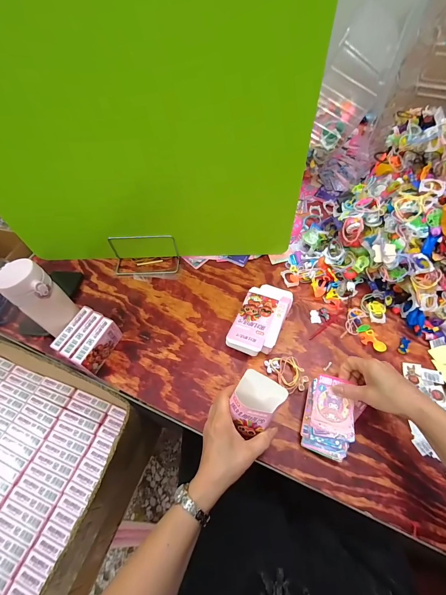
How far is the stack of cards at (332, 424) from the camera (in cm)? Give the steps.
Edges: (342, 379), (318, 454)
Real size ≈ 12.6 cm
Size in the image = √((342 - 318)² + (454 - 379)²) = 79 px
Focal length ≈ 280 px
Distance = focal length × real size / size in the image = 280 × 12.6 / 79 = 44.7 cm
